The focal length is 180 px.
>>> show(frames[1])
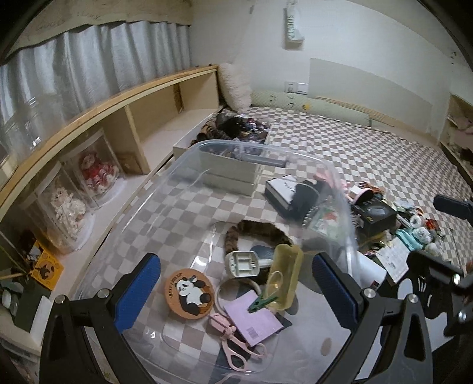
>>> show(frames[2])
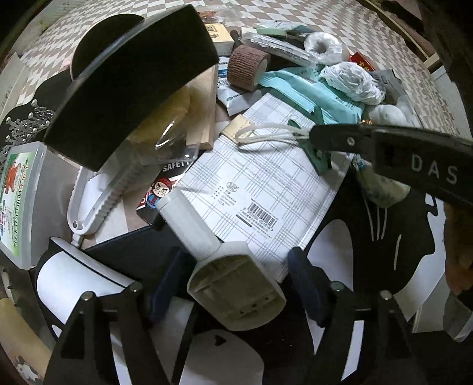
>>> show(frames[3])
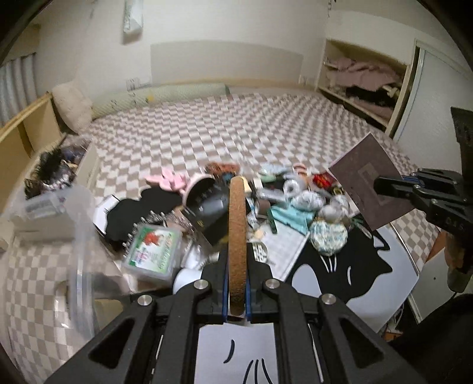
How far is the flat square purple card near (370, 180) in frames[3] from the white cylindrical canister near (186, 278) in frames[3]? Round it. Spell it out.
eleven inches
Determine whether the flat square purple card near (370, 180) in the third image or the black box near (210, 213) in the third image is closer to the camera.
the flat square purple card
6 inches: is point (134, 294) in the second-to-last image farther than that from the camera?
no
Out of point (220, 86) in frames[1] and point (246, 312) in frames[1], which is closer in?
point (246, 312) in frames[1]
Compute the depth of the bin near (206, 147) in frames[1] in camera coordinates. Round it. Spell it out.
thirteen inches
